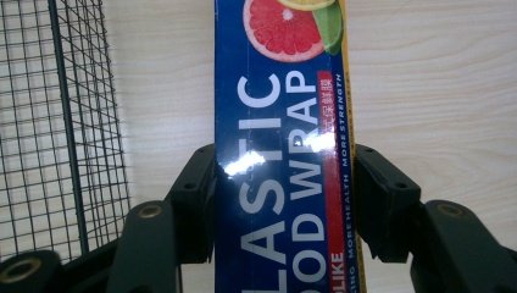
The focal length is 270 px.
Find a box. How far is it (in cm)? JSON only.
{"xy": [288, 245], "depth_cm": 7.1}
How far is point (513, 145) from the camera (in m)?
0.26
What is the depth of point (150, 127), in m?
0.23
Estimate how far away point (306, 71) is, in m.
0.08
